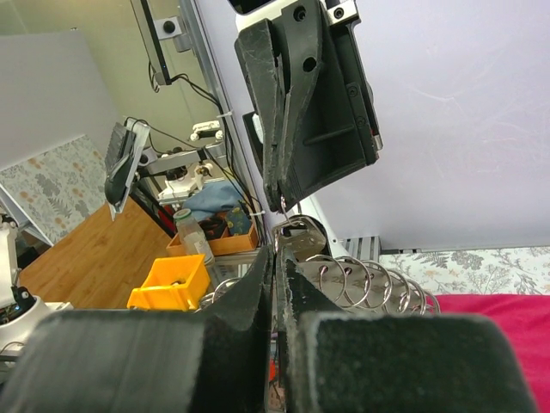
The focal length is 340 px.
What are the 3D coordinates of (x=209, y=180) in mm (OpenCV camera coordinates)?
(-292, -128, 1430)

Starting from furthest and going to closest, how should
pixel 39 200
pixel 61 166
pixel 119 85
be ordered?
pixel 119 85, pixel 61 166, pixel 39 200

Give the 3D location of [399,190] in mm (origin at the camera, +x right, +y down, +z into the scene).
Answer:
(278, -45, 770)

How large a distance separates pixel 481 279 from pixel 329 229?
334 mm

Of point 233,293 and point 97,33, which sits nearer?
point 233,293

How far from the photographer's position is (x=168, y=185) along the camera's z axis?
57.92 inches

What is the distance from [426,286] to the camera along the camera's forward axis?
0.655 m

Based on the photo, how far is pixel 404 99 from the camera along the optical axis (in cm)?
67.3

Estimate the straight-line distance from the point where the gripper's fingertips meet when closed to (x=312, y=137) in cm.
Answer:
6.6

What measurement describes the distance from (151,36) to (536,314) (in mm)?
774

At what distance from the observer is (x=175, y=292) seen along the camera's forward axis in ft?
2.433

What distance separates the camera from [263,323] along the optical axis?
6.8cm

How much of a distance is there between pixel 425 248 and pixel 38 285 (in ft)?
5.815

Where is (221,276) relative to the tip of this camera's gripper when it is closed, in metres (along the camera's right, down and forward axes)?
(-0.146, 0.153, 0.722)

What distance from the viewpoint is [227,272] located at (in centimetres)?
88.1

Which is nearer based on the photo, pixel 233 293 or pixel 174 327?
pixel 174 327

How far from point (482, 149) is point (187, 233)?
2.301 ft

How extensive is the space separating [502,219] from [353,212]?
324 millimetres

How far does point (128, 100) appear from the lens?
8.322 ft

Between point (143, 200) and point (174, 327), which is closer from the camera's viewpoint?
point (174, 327)

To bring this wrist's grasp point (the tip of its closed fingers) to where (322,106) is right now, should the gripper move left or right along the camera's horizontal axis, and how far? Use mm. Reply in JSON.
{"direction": "right", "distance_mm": 27}

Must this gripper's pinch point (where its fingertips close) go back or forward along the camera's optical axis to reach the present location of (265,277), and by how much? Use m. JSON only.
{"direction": "back", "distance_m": 0.045}

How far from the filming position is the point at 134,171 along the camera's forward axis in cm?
63.0

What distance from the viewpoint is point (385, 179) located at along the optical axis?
0.766 m

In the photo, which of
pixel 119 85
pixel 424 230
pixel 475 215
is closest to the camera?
pixel 475 215

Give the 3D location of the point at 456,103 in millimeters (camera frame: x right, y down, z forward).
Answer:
(349, -208, 651)

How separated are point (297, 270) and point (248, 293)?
0.025 meters
